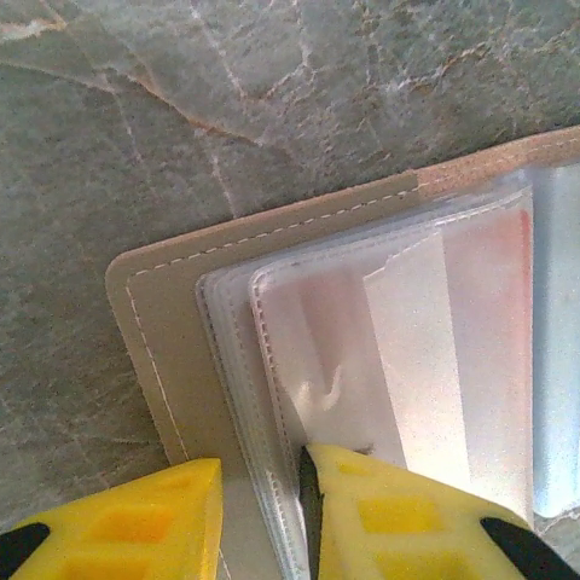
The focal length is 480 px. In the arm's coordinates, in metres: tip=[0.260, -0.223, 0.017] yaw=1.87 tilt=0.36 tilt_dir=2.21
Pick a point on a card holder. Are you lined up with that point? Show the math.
Card holder: at (160, 328)
Where the gripper would land: (256, 456)
Offset right in the picture ≈ -0.017 m
Offset up in the picture ≈ 0.029 m
Picture right, in the arm's axes = (cos(yaw), sin(yaw)) = (cos(1.87), sin(1.87)) = (-0.295, 0.956)
Picture up, in the arm's axes = (-sin(yaw), cos(yaw)) = (-0.956, -0.295)
Move = offset right × picture right + offset up × picture up = -0.017 × (-0.295, 0.956) + 0.029 × (-0.956, -0.295) = (-0.023, -0.025) m
Target = tip + move = (0.260, -0.223) + (-0.023, -0.025) = (0.237, -0.248) m
Distance to move = √((-0.023)² + (-0.025)²) = 0.034 m
Lined up (within 0.02 m)? 0.034 ≥ 0.02, so no
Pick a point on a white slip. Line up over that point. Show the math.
White slip: at (413, 351)
Where the gripper would land: (256, 456)
Offset right in the picture ≈ 0.033 m
Offset up in the picture ≈ 0.019 m
Picture right, in the arm's axes = (cos(yaw), sin(yaw)) = (cos(1.87), sin(1.87)) = (-0.295, 0.956)
Picture up, in the arm's axes = (-sin(yaw), cos(yaw)) = (-0.956, -0.295)
Move = offset right × picture right + offset up × picture up = 0.033 × (-0.295, 0.956) + 0.019 × (-0.956, -0.295) = (-0.028, 0.026) m
Target = tip + move = (0.260, -0.223) + (-0.028, 0.026) = (0.232, -0.197) m
Distance to move = √((-0.028)² + 0.026²) = 0.038 m
Lined up before moving (within 0.02 m)? 0.038 ≥ 0.02, so no
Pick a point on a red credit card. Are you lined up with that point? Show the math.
Red credit card: at (498, 291)
Where the gripper would land: (256, 456)
Offset right in the picture ≈ 0.053 m
Offset up in the picture ≈ 0.030 m
Picture right, in the arm's axes = (cos(yaw), sin(yaw)) = (cos(1.87), sin(1.87)) = (-0.295, 0.956)
Picture up, in the arm's axes = (-sin(yaw), cos(yaw)) = (-0.956, -0.295)
Move = offset right × picture right + offset up × picture up = 0.053 × (-0.295, 0.956) + 0.030 × (-0.956, -0.295) = (-0.044, 0.042) m
Target = tip + move = (0.260, -0.223) + (-0.044, 0.042) = (0.216, -0.181) m
Distance to move = √((-0.044)² + 0.042²) = 0.061 m
Lined up (within 0.02 m)? 0.061 ≥ 0.02, so no
